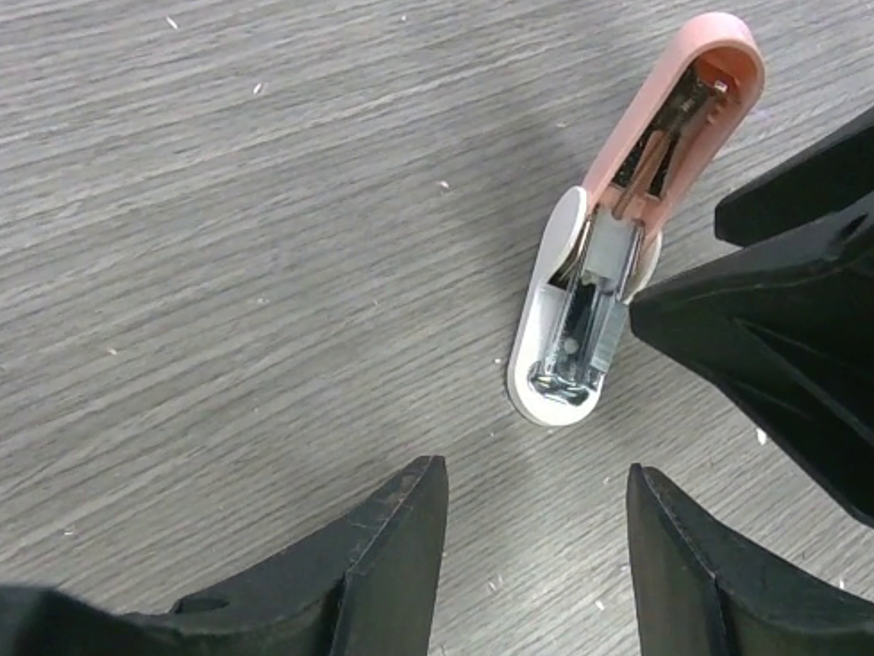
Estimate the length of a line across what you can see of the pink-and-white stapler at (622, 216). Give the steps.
True size ≈ 11.2 cm
Endpoints: (520, 411), (728, 14)
Size in the image = sqrt((728 - 520)^2 + (411 - 14)^2) = 448 px
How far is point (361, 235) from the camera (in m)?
0.191
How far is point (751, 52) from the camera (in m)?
0.159
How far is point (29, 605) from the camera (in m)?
0.034
